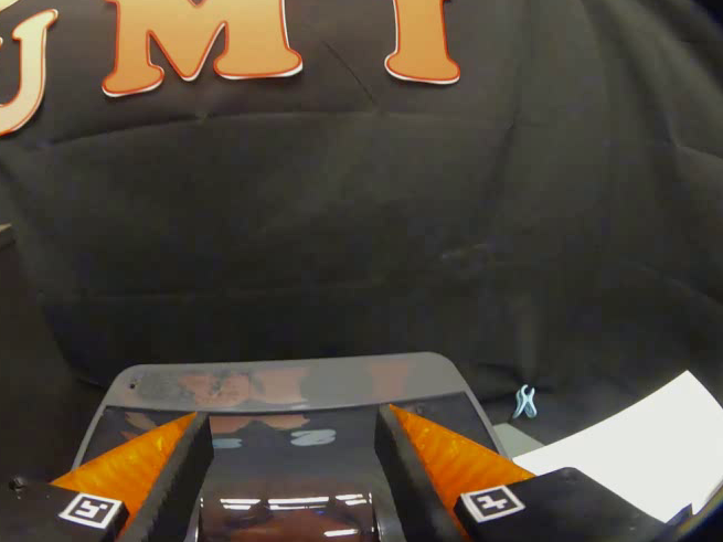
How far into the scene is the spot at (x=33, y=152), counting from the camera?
About 47.0 cm

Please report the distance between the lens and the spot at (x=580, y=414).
About 110.0 cm

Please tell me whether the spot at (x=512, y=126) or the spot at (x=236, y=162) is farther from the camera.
The spot at (x=512, y=126)

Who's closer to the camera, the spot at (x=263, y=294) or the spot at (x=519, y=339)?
The spot at (x=263, y=294)

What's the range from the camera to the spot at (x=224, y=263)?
About 66.9 cm

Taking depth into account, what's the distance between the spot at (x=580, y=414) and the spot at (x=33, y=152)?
About 187.6 cm

